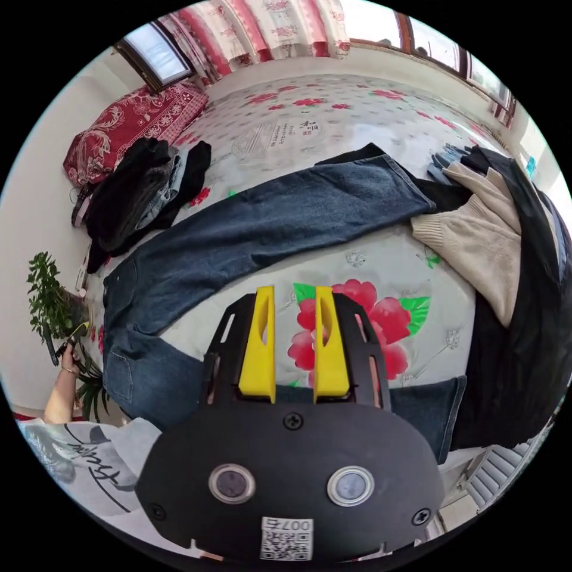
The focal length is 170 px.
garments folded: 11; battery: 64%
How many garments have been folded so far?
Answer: 11 garments
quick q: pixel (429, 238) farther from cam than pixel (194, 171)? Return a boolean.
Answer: False
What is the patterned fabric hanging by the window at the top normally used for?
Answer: Covering the window
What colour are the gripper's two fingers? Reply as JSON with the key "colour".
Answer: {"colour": "yellow"}
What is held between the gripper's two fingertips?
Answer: Nothing
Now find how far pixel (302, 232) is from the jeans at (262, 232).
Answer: Just about 12.0 cm.
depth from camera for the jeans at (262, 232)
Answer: 47.3 cm from the camera.
